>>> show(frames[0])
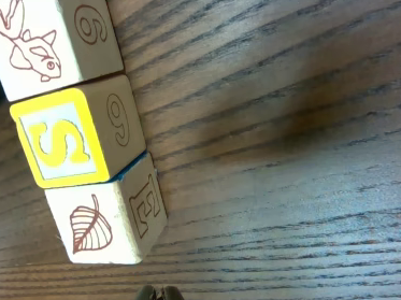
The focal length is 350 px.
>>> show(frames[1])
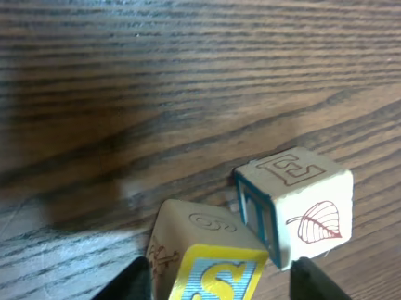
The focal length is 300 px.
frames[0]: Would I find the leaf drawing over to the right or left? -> Left
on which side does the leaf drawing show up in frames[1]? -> Right
